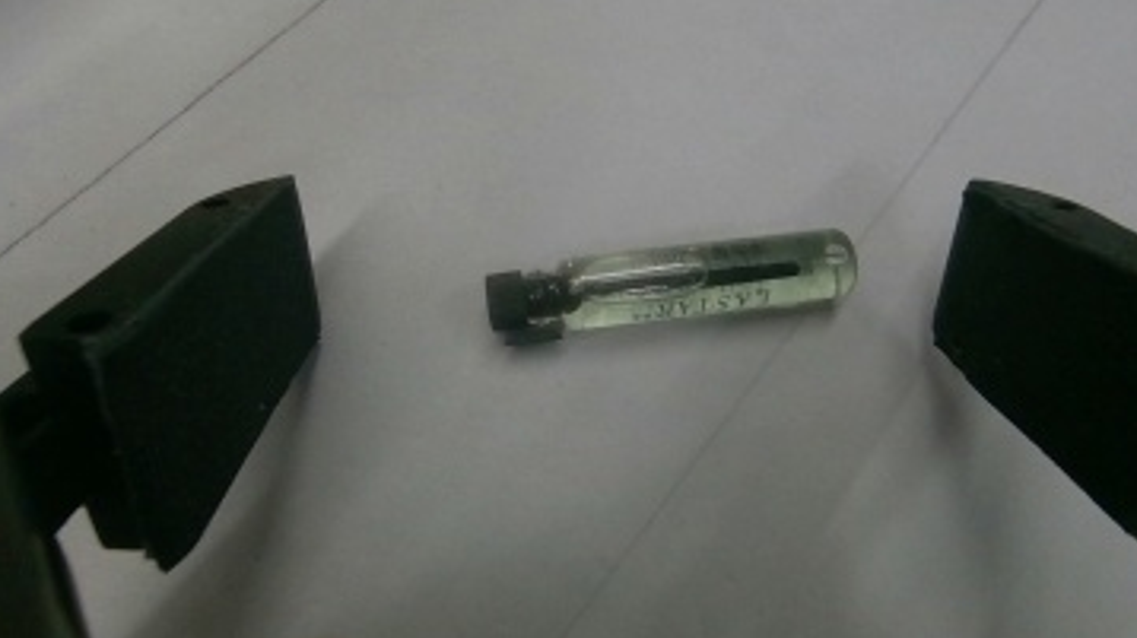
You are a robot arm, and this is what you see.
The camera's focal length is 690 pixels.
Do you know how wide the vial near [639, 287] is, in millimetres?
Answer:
10 millimetres
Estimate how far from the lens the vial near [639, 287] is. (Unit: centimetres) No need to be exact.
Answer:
10 centimetres
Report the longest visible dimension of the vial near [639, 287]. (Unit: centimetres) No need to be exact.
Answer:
5 centimetres
